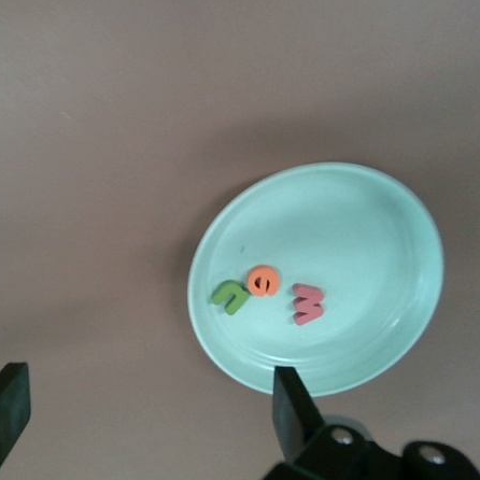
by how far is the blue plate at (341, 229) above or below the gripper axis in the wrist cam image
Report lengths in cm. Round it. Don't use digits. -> Three centimetres up.
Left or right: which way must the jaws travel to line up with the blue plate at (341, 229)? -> Right.
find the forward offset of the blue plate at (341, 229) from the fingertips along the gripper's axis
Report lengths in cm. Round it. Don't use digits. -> Seventeen centimetres.
